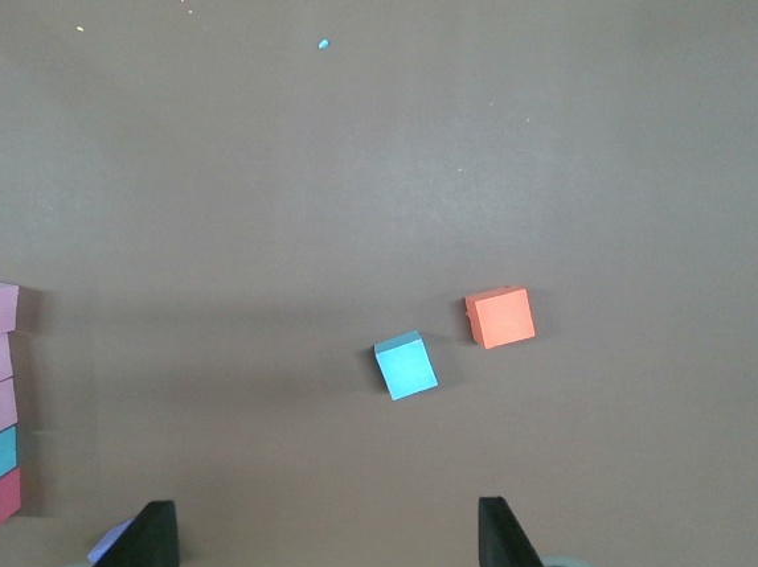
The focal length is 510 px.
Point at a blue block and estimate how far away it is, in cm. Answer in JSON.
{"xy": [402, 356], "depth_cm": 61.1}
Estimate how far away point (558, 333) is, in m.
0.663
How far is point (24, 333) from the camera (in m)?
0.664
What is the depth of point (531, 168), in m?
0.629
